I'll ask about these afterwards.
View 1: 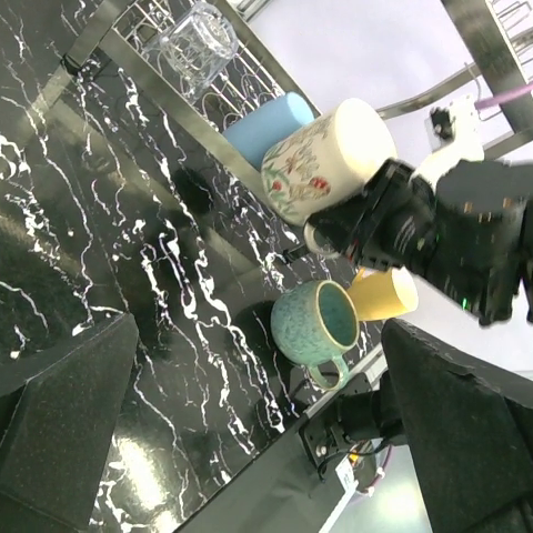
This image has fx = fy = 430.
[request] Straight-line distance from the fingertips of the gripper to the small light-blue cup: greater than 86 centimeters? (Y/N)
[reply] N
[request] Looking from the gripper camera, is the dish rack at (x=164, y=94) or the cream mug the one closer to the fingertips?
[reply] cream mug
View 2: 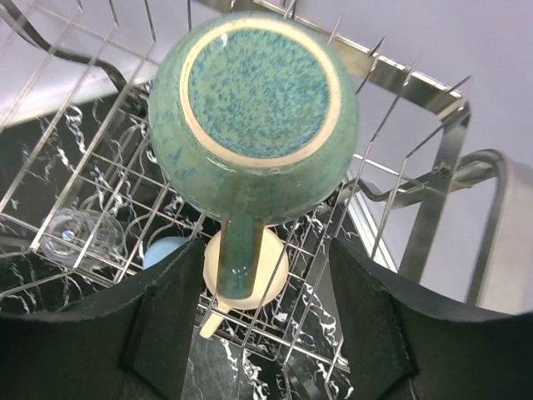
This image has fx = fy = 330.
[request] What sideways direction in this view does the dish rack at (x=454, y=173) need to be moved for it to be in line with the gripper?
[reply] left
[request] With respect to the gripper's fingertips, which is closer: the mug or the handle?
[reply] handle
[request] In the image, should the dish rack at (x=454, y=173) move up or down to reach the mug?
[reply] up
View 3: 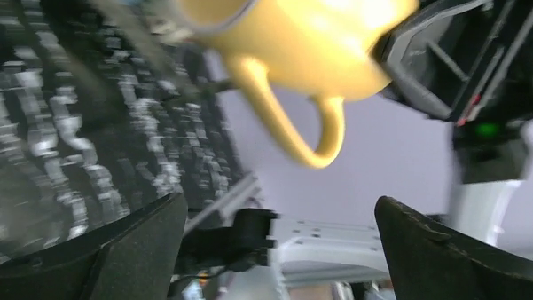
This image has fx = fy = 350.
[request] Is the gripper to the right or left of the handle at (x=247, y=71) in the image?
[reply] right
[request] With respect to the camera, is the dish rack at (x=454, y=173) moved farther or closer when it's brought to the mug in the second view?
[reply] closer
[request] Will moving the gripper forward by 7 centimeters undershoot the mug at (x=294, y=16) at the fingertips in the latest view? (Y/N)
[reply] N
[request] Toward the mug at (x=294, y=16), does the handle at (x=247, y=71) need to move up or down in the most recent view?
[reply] up
